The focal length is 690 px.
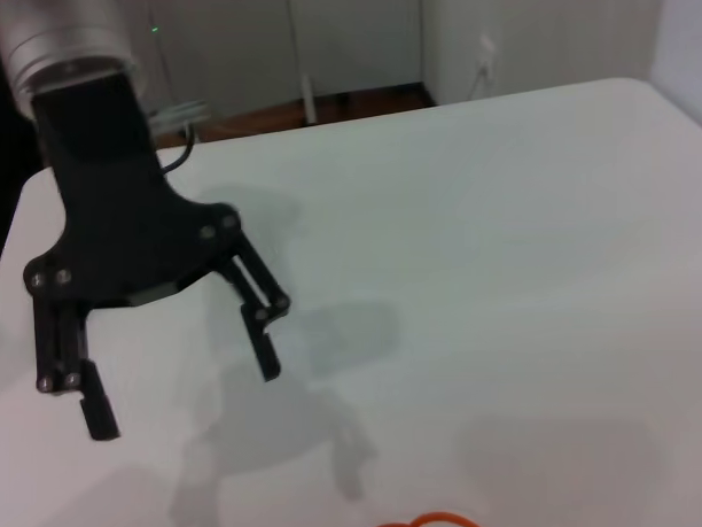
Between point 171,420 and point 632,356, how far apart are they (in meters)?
0.282

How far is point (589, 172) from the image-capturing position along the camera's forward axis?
58.5 centimetres

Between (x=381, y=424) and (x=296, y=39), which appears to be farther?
(x=296, y=39)

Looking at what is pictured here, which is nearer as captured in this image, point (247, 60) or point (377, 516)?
point (377, 516)

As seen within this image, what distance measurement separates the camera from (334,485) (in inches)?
14.62

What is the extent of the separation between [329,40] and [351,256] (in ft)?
3.955

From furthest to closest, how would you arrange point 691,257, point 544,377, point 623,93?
1. point 623,93
2. point 691,257
3. point 544,377

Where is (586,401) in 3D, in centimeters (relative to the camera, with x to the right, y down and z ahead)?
(13.8, 8.1, 40.6)

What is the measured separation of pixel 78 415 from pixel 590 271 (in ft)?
1.145

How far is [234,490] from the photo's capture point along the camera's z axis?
37.2 cm

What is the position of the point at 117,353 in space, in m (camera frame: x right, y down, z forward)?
(-0.151, 0.058, 0.452)

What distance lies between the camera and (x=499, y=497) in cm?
36.1

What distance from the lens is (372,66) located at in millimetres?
1670

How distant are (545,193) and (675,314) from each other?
0.498ft

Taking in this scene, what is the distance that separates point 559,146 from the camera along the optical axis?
2.031 feet

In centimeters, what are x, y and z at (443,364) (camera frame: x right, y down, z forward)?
(5.8, 6.3, 43.2)

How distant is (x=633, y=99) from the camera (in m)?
0.678

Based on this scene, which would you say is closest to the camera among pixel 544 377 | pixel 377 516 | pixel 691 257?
pixel 377 516

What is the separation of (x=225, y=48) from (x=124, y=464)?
4.370ft

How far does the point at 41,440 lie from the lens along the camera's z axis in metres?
0.403

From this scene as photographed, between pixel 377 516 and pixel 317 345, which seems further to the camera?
pixel 317 345

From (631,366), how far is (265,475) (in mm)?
228

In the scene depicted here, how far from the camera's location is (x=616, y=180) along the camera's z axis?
0.575m
